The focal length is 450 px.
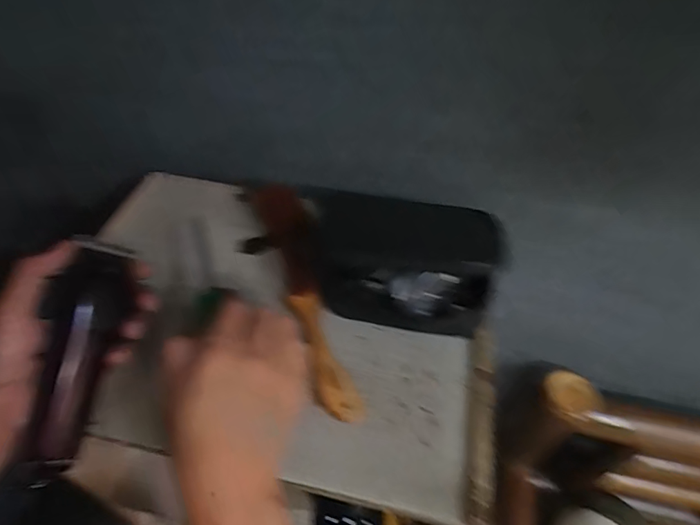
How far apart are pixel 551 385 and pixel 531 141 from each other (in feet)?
1.214

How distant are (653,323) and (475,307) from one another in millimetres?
373

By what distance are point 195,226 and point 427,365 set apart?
0.909ft

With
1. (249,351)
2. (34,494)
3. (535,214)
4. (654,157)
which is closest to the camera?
(249,351)

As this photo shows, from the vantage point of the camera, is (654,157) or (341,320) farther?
(654,157)

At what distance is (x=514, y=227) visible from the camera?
54.7 centimetres

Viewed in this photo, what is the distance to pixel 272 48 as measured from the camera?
1.474 feet

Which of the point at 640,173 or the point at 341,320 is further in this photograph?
the point at 640,173

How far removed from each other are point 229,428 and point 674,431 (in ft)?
2.175

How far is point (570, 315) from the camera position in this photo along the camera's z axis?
634 mm

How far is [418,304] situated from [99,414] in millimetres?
273

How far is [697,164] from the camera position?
1.524ft

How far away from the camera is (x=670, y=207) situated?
50.6cm

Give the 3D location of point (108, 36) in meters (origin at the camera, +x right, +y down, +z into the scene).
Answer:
(-0.207, -0.193, 0.385)

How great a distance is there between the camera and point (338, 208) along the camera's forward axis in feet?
1.571

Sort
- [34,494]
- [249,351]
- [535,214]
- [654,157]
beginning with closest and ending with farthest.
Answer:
[249,351], [654,157], [535,214], [34,494]

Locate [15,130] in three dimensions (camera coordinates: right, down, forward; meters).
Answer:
(-0.384, -0.152, 0.516)

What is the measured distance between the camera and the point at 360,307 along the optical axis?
42.0 cm

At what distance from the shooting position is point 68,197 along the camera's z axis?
596 millimetres

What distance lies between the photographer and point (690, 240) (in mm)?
532

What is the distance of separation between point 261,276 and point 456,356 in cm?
20.4

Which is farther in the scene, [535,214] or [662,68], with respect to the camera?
[535,214]

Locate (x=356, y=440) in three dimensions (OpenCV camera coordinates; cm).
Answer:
(0.5, 13.7, 34.7)
